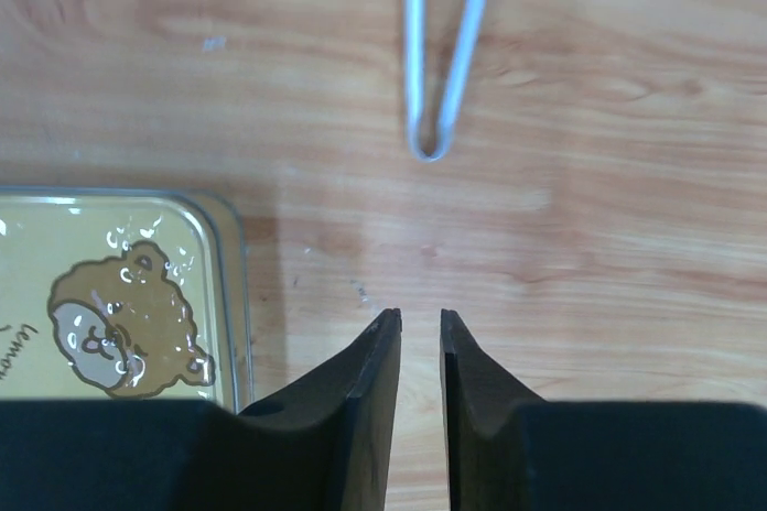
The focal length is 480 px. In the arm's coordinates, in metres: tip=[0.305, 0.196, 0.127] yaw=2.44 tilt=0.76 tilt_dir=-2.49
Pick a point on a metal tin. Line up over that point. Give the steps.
Metal tin: pixel (114, 307)
Going straight down, the gripper lands at: (387, 271)
Offset right in the picture ≈ -0.107 m
Offset up in the picture ≈ -0.001 m
Picture right, in the arm's axes = (cos(yaw), sin(yaw)) = (cos(2.44), sin(2.44)) = (-0.764, 0.645)
Picture up, in the arm's axes = (-sin(yaw), cos(yaw)) = (-0.645, -0.764)
Move = offset right · picture right + offset up · picture up = -0.107 · (-0.764, 0.645) + (-0.001) · (-0.645, -0.764) = (0.082, -0.068) m
Goal = tip + move = (0.305, 0.196) + (0.082, -0.068) = (0.387, 0.128) m
Length of the move = √(0.082² + (-0.068)²) = 0.107 m
Lined up already (within 0.02 m)? 0.107 ≥ 0.02, so no
